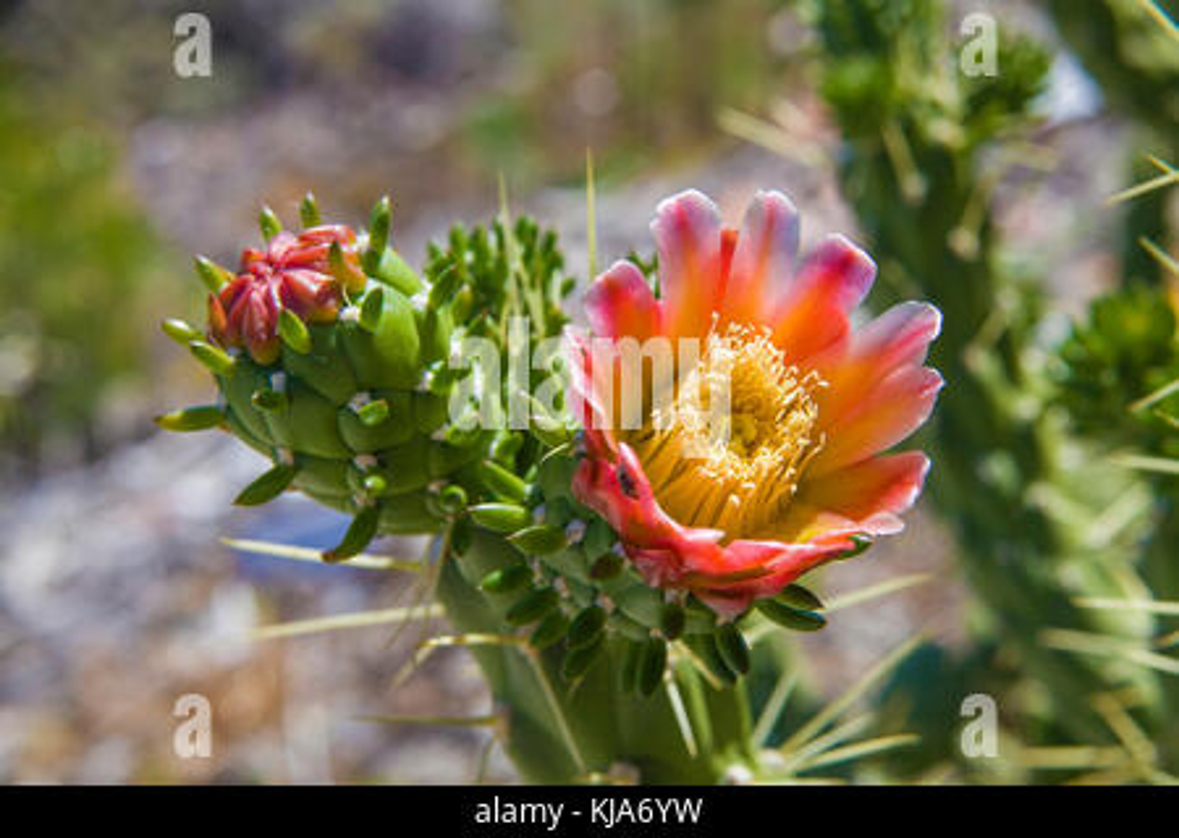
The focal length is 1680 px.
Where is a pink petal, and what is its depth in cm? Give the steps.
Position in the image: (690, 260)
Edges: (685, 192), (695, 336)
Span in the image = √((695 - 685)² + (336 - 192)²) = 144 px
True span ≈ 2.1 cm
Distance = focal length × true span / span in the image = 1680 × 2.1 / 144 = 24.5 cm
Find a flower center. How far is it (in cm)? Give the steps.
Position in the image: (732, 436)
Edges: (692, 525), (771, 341)
Span in the image = √((771 - 692)² + (525 - 341)²) = 200 px
True span ≈ 2.9 cm
Distance = focal length × true span / span in the image = 1680 × 2.9 / 200 = 24.4 cm
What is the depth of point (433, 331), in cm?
25.4
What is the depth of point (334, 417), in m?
0.250
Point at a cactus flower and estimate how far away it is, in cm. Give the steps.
Position in the image: (774, 407)
Edges: (732, 616), (768, 192)
Span in the image = √((768 - 732)² + (616 - 192)²) = 426 px
True span ≈ 6.1 cm
Distance = focal length × true span / span in the image = 1680 × 6.1 / 426 = 24.1 cm
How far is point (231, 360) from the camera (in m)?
0.247
